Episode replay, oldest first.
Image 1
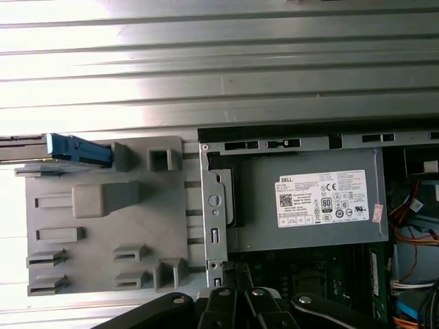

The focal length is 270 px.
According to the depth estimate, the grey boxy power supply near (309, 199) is 224 mm from the camera.
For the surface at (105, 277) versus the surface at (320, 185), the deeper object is the surface at (105, 277).
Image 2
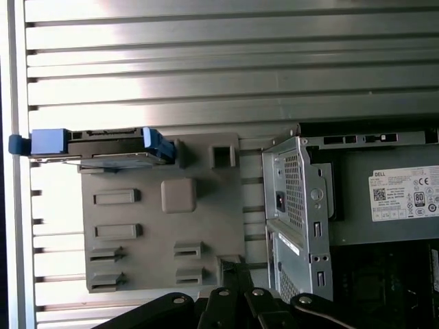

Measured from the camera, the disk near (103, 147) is 223 mm away.
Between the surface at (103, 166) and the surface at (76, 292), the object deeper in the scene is the surface at (76, 292).
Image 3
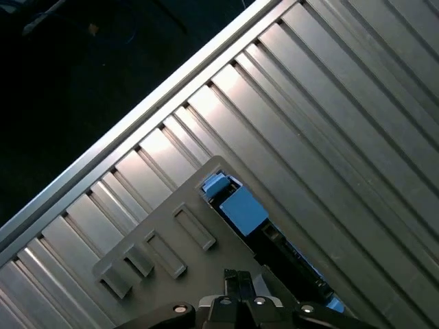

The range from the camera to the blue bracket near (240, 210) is 174 mm.
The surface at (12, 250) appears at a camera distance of 321 mm.
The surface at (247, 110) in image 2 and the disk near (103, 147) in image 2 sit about 218 mm from each other.
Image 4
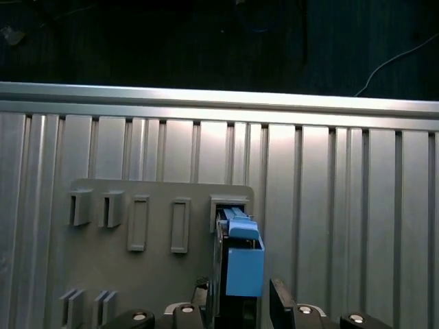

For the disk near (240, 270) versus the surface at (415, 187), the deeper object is the surface at (415, 187).
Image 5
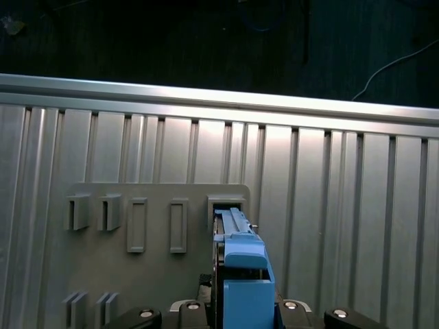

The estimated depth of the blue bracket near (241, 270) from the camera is 114 mm.
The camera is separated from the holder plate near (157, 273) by 303 mm.
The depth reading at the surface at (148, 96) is 317 mm.
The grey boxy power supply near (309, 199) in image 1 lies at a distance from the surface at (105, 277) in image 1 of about 297 mm.
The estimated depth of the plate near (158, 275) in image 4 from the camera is 298 mm.
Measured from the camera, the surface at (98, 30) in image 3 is 1117 mm away.
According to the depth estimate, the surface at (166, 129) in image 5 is 318 mm from the camera.
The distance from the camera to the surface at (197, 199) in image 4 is 302 mm.
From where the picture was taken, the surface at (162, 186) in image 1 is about 373 mm away.
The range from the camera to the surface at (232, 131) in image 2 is 381 mm.
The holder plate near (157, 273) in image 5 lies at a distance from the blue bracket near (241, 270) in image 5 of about 218 mm.
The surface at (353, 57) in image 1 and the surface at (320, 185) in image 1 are 266 mm apart.
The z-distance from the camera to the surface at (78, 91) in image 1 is 380 mm.
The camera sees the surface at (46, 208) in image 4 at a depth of 309 mm.
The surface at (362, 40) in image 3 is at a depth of 336 mm.
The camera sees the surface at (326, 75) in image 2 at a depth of 387 mm.
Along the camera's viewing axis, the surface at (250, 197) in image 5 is 317 mm out.
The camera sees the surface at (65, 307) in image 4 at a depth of 280 mm.
